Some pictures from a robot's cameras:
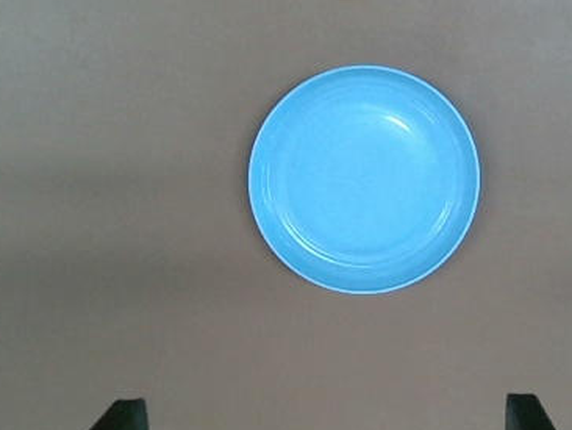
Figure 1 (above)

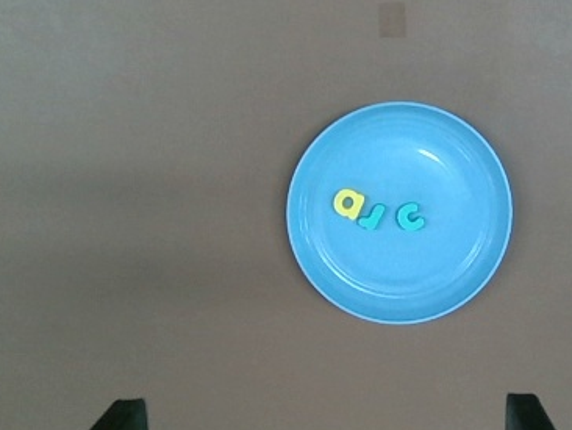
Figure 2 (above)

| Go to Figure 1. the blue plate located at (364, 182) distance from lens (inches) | 21.2 |
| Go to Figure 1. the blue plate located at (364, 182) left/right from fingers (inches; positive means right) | 0.2 |
